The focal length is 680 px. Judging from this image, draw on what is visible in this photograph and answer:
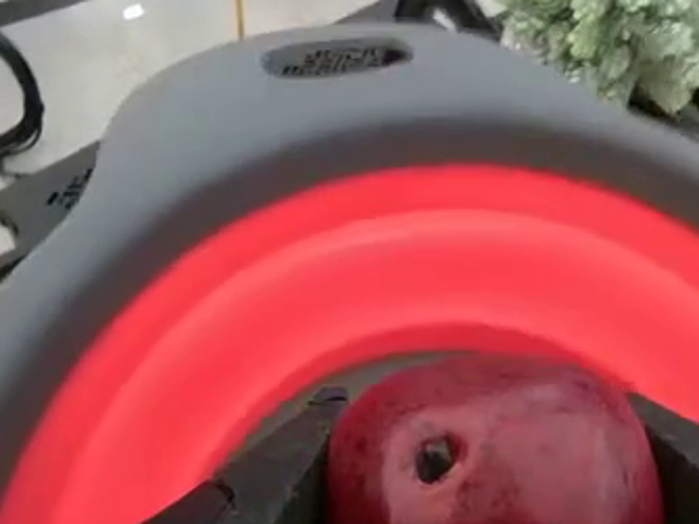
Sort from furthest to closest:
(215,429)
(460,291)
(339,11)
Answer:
(339,11), (460,291), (215,429)

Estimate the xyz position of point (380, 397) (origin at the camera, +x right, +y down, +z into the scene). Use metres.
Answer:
(0.004, 0.017, 0.085)

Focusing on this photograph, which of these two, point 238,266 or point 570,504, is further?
point 238,266

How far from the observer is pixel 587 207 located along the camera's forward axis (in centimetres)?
15.4

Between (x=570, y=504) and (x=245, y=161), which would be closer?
(x=570, y=504)

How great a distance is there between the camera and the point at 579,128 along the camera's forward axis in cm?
14.3

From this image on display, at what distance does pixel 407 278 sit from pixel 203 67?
63mm

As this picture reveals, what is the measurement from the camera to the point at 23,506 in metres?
0.102

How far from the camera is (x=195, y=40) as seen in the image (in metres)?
1.631

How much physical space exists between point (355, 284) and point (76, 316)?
6.4cm

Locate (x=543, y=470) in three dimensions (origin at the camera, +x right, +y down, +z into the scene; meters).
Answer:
(0.022, 0.023, 0.073)

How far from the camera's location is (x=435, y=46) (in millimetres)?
149

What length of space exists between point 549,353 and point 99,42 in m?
1.608

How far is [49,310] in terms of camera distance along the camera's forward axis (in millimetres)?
102

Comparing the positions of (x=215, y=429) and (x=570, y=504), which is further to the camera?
(x=215, y=429)

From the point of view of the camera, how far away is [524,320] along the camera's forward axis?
16.9 cm

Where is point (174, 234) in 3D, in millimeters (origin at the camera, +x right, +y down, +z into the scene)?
(-29, -4, 118)

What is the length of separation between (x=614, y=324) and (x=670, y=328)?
14 mm

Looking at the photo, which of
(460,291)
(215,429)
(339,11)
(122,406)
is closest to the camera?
(122,406)

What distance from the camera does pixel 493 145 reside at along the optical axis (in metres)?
0.143

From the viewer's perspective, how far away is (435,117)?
0.137 meters

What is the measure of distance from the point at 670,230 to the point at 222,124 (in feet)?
0.336

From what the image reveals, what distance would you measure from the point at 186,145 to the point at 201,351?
1.55 inches
